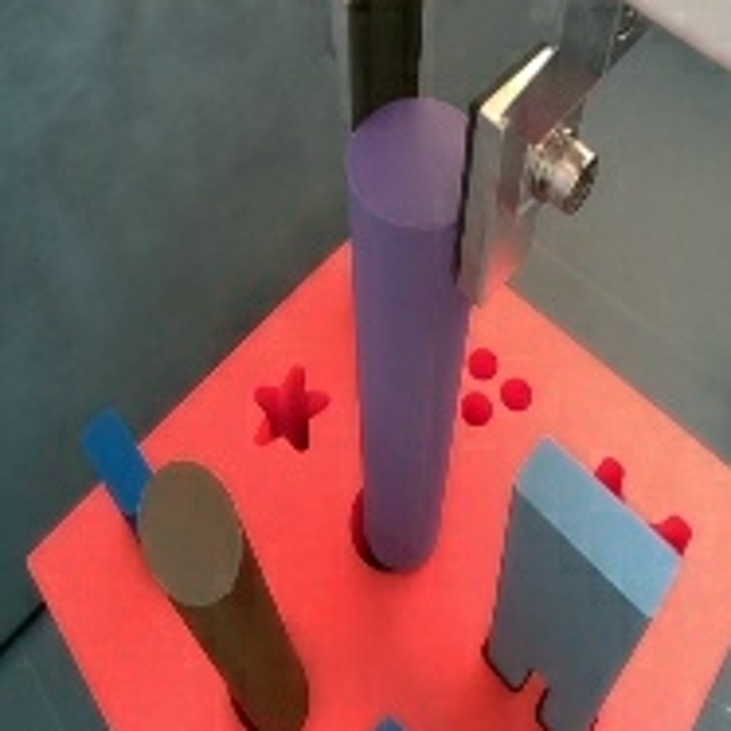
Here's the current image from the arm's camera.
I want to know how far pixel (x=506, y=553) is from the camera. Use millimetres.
176 millimetres
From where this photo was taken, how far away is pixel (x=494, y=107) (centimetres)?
10 centimetres
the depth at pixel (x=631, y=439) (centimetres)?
27 centimetres
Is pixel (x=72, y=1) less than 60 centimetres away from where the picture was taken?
yes
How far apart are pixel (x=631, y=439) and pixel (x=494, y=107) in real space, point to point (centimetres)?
20 centimetres
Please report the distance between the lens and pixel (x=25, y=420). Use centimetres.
31 centimetres
